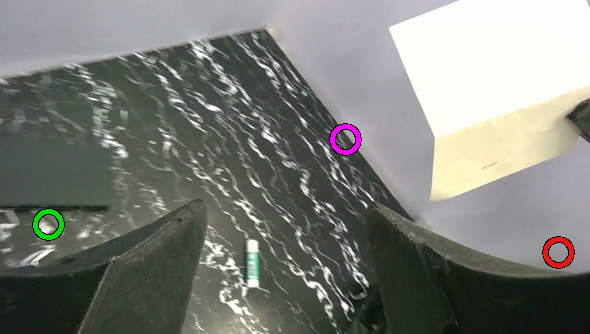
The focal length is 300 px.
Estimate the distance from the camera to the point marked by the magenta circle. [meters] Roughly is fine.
It's 0.84 m away.
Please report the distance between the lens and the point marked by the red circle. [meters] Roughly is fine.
Somewhere near 0.68 m.
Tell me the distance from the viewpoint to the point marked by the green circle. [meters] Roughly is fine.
0.42 m.
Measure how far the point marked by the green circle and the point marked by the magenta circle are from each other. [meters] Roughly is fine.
Roughly 0.67 m.
